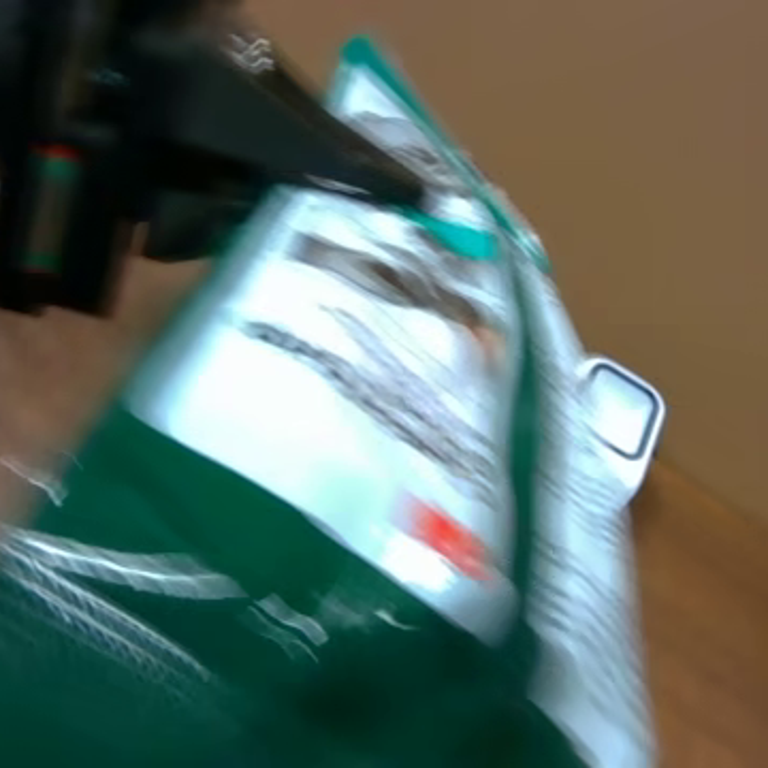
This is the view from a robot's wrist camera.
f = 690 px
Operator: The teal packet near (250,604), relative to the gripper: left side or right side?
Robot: left
